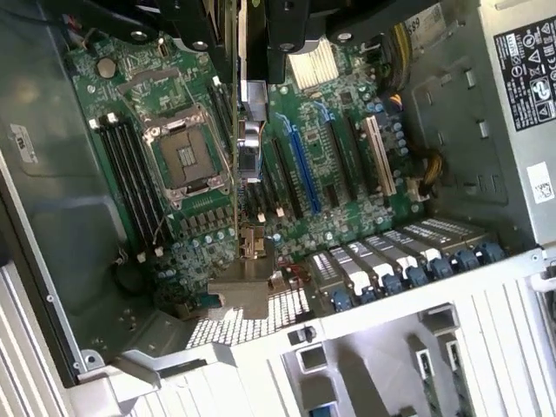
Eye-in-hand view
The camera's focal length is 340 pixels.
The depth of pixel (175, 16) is 82 millimetres.
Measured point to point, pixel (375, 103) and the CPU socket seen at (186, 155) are 209 millimetres apart.
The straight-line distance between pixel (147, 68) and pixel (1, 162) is 186 millimetres.
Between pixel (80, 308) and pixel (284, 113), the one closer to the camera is pixel (80, 308).
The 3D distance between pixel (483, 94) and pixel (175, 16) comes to 234 millimetres.
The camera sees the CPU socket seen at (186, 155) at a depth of 367 millimetres.
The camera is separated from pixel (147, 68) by 355 millimetres.
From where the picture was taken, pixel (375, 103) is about 361 millimetres away.
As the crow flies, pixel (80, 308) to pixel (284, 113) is 258 millimetres.
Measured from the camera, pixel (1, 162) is 215 millimetres away.
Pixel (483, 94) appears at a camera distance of 239 millimetres.
